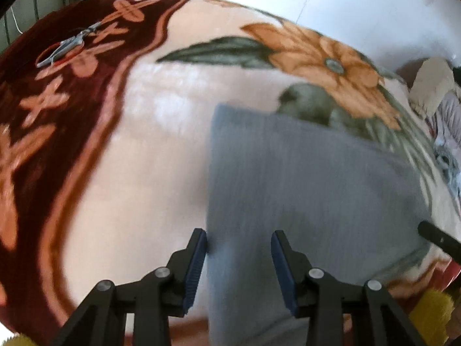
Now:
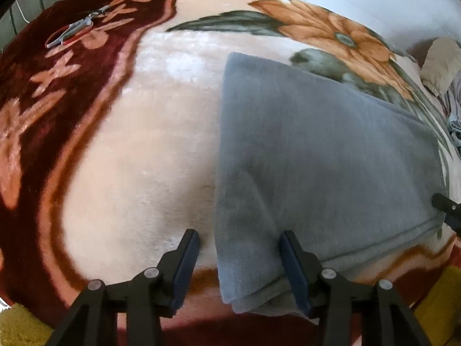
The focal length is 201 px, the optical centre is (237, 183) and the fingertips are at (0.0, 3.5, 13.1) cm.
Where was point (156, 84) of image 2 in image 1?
[144, 133]
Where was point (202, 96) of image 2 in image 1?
[190, 151]
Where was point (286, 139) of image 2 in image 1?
[271, 197]
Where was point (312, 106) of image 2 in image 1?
[296, 158]
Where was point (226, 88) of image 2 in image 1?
[213, 148]
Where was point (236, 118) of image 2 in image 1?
[223, 182]
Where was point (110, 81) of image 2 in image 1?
[99, 123]
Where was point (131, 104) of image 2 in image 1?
[120, 156]
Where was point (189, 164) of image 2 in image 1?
[179, 225]
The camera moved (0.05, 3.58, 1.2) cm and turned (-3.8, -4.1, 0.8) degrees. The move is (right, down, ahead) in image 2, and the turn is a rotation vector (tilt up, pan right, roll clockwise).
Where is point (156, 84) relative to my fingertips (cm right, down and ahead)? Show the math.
In image 1: (144, 133)
Lens distortion: too large to triangulate
Depth by eye ≈ 16.3 cm
Right of the camera ≈ -7.7 cm
Down from the camera ≈ -9.3 cm
From the fingertips = (right, down, depth) - fingertips = (-7.7, -9.3, 16.3) - (0.0, 3.5, 13.1) = (-7.7, -12.8, 3.2) cm
Between the fingers? no
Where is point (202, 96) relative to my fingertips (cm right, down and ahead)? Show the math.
In image 1: (190, 151)
Lens distortion: too large to triangulate
Depth by eye ≈ 16.4 cm
Right of the camera ≈ -3.0 cm
Down from the camera ≈ -7.6 cm
From the fingertips = (right, down, depth) - fingertips = (-3.0, -7.6, 16.4) - (0.0, 3.5, 13.1) = (-3.0, -11.1, 3.3) cm
Between the fingers? no
